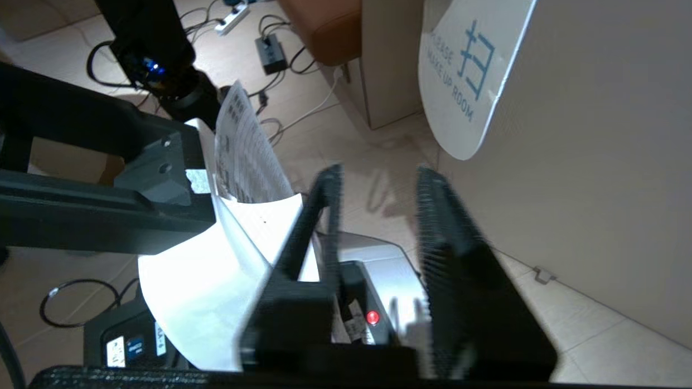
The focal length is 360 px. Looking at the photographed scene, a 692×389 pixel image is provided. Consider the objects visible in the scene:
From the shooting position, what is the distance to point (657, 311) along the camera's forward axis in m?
0.757

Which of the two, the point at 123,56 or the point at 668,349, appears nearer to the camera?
the point at 123,56

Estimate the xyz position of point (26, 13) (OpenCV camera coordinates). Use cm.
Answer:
(-174.4, -98.8, 196.1)

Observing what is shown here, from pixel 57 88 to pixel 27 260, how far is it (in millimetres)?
1500

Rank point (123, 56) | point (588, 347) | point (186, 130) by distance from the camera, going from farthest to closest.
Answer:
point (588, 347) > point (123, 56) > point (186, 130)

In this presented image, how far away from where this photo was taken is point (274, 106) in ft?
4.802

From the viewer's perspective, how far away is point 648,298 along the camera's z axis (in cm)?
74.3

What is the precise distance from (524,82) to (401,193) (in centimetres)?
63.9

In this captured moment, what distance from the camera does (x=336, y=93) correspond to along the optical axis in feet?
4.762

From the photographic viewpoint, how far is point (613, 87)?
46.4 centimetres

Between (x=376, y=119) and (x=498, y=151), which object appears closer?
(x=498, y=151)

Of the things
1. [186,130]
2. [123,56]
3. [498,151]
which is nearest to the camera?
[186,130]

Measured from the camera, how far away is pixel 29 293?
3.953 ft

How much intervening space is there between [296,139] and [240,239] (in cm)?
117.1

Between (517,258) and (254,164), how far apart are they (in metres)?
0.837

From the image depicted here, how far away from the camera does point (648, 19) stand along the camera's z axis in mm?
387

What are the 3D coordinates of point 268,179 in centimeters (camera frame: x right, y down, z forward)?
(-7.6, -1.5, 35.0)

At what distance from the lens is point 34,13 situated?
196.9cm

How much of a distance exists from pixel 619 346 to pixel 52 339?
1.545 metres

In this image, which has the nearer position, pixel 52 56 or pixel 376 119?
pixel 376 119

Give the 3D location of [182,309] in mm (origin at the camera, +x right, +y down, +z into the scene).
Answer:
(-89, 62, 196)

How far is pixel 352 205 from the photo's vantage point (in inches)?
45.50

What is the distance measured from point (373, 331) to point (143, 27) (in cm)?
59.5
